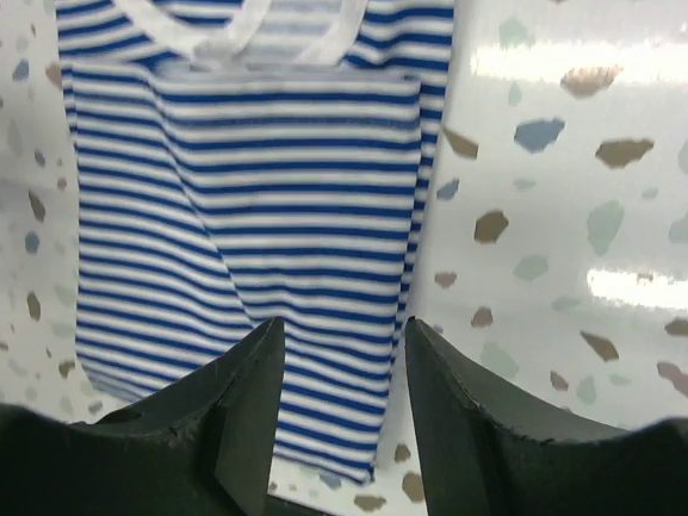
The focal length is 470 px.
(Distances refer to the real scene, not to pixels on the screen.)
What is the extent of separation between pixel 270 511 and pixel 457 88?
26.1 centimetres

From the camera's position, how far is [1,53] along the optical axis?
0.903 ft

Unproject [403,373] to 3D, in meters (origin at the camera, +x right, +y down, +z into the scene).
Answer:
(0.030, 0.058, 0.234)

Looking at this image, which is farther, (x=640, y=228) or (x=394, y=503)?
(x=394, y=503)

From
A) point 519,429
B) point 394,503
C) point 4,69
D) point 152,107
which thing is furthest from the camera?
point 4,69

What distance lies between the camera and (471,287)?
0.212 meters

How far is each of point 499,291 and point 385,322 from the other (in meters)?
0.053

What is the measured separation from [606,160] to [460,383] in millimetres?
138

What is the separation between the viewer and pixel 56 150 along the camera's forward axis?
278 mm

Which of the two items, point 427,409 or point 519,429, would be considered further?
point 427,409

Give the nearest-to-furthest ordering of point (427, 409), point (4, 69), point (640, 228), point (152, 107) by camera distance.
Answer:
point (427, 409), point (640, 228), point (152, 107), point (4, 69)

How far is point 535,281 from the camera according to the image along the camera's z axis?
0.202m

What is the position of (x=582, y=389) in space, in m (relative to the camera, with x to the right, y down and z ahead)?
(0.107, 0.059, 0.205)

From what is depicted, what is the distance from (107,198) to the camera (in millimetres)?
255

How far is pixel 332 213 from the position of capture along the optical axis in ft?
0.697

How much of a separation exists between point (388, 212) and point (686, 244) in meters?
0.118

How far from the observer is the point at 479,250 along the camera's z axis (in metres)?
0.208

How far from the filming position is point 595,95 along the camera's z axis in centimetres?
18.0

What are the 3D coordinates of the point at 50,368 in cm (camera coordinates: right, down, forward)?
(-20.6, 7.8, 32.6)

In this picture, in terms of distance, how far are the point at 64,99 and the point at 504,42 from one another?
0.233m

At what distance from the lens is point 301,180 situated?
0.213 meters

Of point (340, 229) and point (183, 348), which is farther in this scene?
point (183, 348)

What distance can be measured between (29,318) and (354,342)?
0.245 meters
